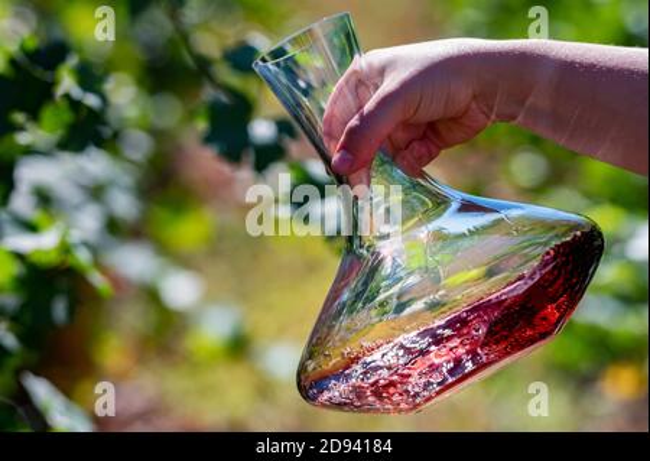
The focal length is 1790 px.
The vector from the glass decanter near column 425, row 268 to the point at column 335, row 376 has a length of 3.5 in.
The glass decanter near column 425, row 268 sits 45.0 in from the camera.
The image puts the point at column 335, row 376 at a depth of 44.7 in.
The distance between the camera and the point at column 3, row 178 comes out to 62.2 in.
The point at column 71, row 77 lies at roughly 60.1 in from the camera.
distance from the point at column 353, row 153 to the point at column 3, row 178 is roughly 21.2 in
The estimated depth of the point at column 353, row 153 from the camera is 44.7 in.
